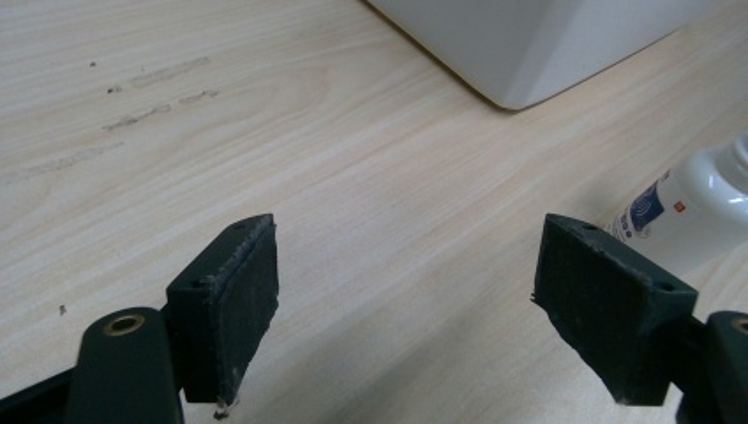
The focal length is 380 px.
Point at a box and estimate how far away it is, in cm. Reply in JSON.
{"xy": [530, 45], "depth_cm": 16.5}
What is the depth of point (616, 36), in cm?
19.5
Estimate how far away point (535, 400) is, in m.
0.126
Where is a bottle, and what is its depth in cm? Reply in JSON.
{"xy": [697, 207], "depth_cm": 11.8}
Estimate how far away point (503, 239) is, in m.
0.159
